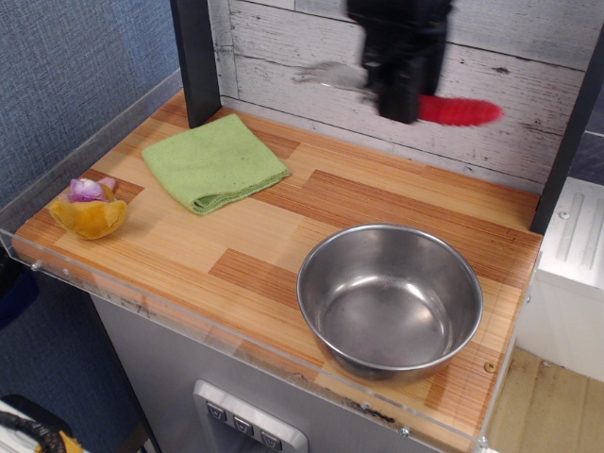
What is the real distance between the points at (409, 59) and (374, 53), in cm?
2.7
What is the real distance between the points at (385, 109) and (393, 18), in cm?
6.2
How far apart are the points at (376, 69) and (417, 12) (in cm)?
3.8
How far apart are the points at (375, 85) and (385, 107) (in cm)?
5.1
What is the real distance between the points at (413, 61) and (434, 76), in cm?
4.8
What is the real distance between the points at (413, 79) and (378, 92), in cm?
2.7
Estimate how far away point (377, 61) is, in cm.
29.5
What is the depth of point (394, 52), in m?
0.30
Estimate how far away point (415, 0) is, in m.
0.30
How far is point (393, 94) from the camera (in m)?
0.35
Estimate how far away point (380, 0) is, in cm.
31.0
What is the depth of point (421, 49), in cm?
34.3
